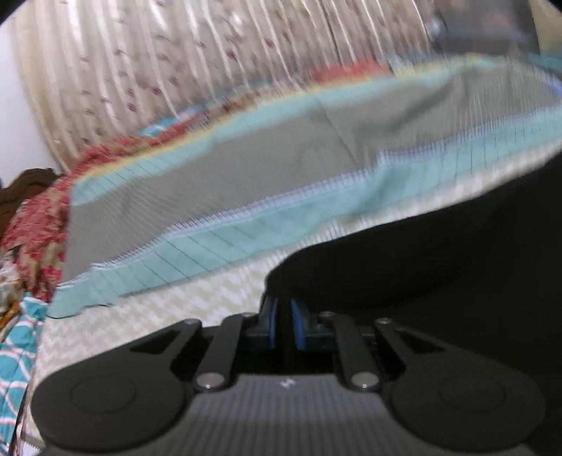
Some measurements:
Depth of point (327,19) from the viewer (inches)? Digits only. 31.9
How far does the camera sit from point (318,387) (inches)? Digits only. 2.3
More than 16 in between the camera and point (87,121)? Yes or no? yes
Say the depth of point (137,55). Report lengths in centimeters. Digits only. 79.2
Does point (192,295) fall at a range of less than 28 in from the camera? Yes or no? yes
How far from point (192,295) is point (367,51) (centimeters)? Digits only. 119.3
